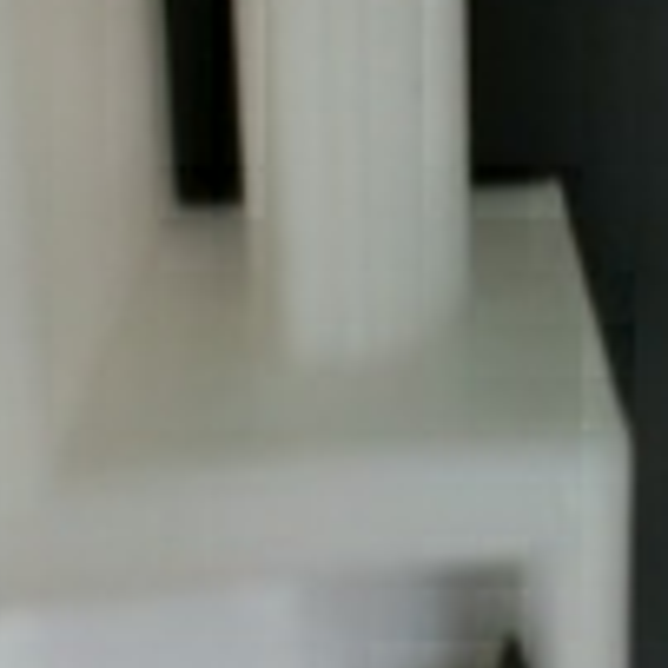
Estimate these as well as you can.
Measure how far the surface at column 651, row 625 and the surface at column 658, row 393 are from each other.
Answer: 0.5 in
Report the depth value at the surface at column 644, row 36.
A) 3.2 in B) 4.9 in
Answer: A
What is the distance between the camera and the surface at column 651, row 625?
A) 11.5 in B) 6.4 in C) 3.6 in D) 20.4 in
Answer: C
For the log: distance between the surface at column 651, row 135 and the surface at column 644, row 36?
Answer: 0.2 in
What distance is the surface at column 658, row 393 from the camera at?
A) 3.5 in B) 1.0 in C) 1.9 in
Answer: A
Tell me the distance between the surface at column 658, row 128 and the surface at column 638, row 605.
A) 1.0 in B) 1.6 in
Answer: A
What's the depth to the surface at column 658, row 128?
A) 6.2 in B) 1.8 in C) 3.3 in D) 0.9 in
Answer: C
